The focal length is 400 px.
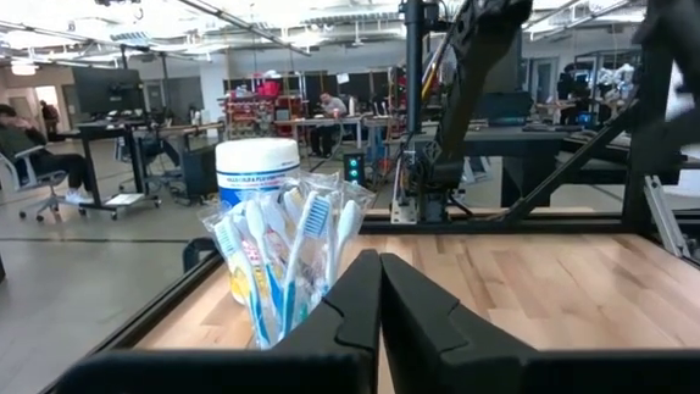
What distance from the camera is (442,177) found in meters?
0.75

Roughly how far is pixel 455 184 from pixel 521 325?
0.35 meters

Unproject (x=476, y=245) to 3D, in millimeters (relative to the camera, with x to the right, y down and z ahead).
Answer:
(224, 87, 706)

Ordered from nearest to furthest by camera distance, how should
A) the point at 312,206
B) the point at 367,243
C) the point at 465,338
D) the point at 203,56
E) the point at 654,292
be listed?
1. the point at 465,338
2. the point at 312,206
3. the point at 654,292
4. the point at 367,243
5. the point at 203,56

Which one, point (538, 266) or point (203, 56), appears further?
point (203, 56)

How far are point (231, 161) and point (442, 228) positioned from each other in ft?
1.44

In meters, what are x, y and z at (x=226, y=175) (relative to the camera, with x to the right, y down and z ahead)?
(-0.157, -0.028, 0.497)

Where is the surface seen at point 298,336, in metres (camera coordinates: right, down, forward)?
(-0.008, 0.022, 0.062)

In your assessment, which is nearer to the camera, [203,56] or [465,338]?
[465,338]

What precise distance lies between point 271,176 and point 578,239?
22.48 inches

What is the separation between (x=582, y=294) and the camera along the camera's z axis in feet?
1.74

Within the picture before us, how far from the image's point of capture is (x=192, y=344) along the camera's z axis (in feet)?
1.44

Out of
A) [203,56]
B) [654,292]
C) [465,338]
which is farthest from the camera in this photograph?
[203,56]

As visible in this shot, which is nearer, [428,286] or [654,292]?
[428,286]

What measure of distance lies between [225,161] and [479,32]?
38.7 centimetres

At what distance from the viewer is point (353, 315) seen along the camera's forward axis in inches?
2.73

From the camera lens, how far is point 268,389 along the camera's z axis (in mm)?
36

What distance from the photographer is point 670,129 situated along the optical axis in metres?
0.68

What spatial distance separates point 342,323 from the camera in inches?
2.60

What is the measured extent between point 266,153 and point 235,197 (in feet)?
0.22

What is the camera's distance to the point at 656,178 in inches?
27.99

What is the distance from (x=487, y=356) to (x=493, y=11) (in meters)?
0.56

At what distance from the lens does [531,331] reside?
0.45 meters
